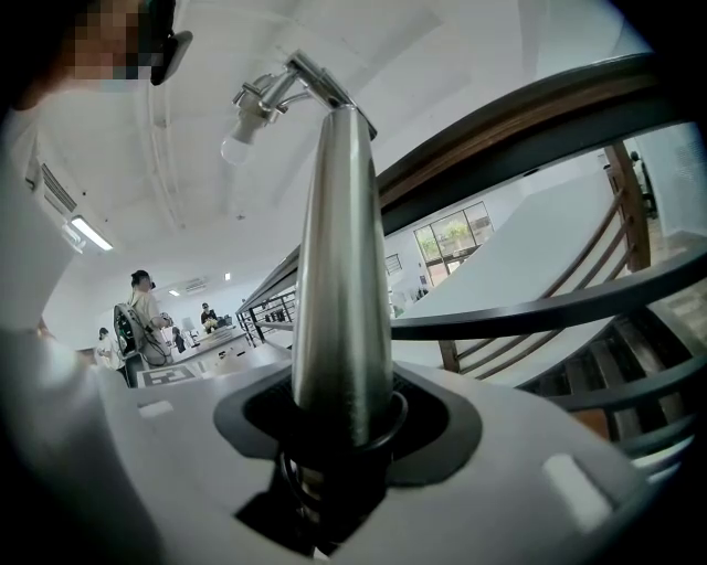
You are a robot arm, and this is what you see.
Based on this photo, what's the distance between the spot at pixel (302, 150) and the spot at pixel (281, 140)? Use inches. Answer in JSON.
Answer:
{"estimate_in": 20.8}
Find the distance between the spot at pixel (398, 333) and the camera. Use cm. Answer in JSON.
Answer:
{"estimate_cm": 27.0}
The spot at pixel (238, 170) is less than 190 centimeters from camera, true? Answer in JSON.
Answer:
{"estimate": false}
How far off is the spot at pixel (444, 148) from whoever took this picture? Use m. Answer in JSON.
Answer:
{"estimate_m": 0.130}
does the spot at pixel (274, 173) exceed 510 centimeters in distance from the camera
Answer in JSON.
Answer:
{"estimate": false}
